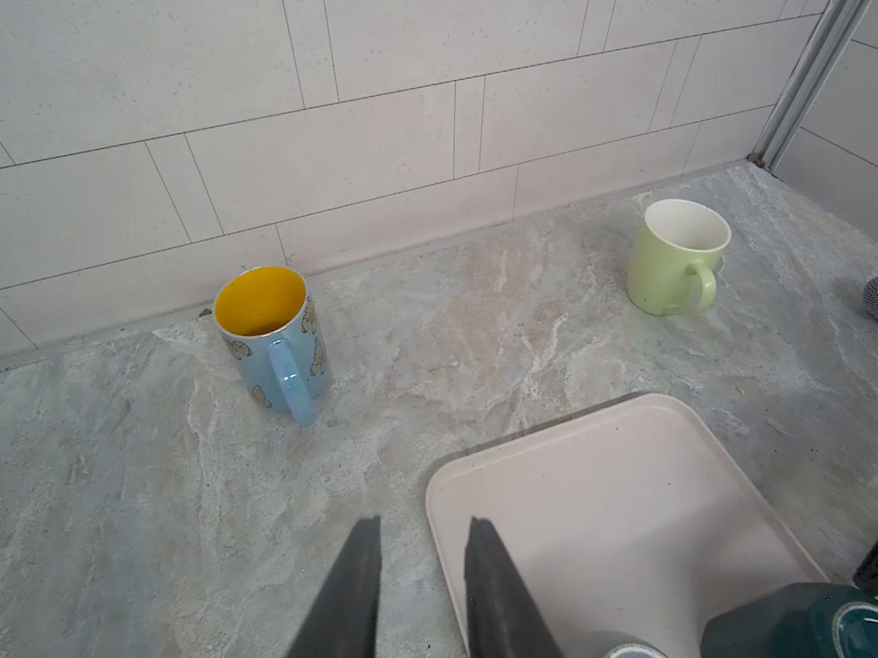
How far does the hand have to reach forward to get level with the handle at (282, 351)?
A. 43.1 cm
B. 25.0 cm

B. 25.0 cm

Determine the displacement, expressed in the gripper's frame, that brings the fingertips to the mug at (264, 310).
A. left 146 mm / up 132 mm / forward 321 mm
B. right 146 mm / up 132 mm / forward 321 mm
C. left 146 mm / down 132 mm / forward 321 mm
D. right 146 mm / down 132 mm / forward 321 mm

C. left 146 mm / down 132 mm / forward 321 mm

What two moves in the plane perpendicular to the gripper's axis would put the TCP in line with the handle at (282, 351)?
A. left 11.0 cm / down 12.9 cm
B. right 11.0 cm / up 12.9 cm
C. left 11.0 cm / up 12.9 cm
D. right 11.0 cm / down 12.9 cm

A. left 11.0 cm / down 12.9 cm

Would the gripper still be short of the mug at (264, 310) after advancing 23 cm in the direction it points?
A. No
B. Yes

B. Yes

